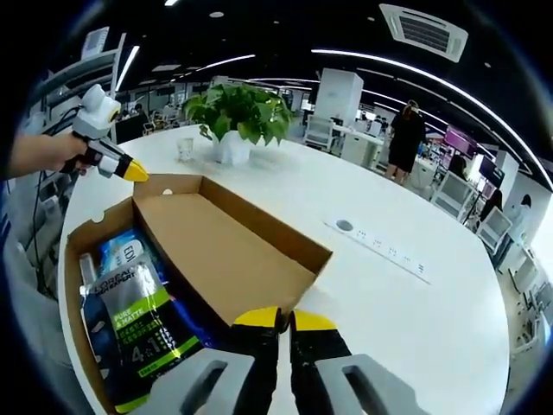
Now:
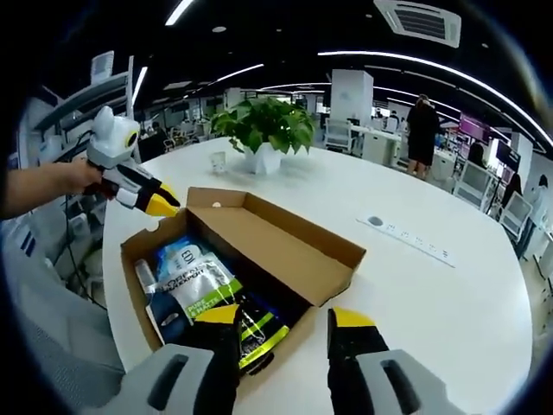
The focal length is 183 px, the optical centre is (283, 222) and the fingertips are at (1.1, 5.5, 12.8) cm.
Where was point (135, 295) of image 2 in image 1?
[70, 295]
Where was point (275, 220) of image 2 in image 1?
[233, 211]
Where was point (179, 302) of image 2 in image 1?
[108, 309]
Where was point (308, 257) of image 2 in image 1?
[265, 258]
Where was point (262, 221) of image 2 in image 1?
[217, 211]
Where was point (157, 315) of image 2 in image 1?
[88, 320]
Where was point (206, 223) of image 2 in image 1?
[145, 218]
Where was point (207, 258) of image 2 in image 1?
[141, 259]
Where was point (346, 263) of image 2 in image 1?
[308, 266]
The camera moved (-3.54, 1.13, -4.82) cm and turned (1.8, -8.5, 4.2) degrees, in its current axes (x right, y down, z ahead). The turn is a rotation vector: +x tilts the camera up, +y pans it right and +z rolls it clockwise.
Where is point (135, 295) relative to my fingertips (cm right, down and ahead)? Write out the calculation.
Same point in image 1: (70, 295)
Lens distortion: too large to triangulate
Depth by eye ≈ 16.9 cm
Right of the camera ≈ -19.7 cm
Down from the camera ≈ 9.7 cm
From the fingertips = (right, down, depth) − fingertips = (-19.7, 9.7, 16.9) − (1.1, 5.5, 12.8) = (-20.8, 4.2, 4.1) cm
Would the fingertips close on that exact spot? no
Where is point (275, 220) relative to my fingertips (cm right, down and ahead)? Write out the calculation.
Same point in image 1: (233, 211)
Lens distortion: too large to triangulate
Depth by eye ≈ 37.8 cm
Right of the camera = (x − centre x) × depth / focal length = (275 − 283) × 37.8 / 183 = -1.7 cm
Down from the camera = (y − centre y) × depth / focal length = (220 − 222) × 37.8 / 183 = -0.4 cm
From the fingertips = (right, down, depth) − fingertips = (-1.7, -0.4, 37.8) − (1.1, 5.5, 12.8) = (-2.8, -5.9, 25.0) cm
Would the fingertips close on that exact spot? no
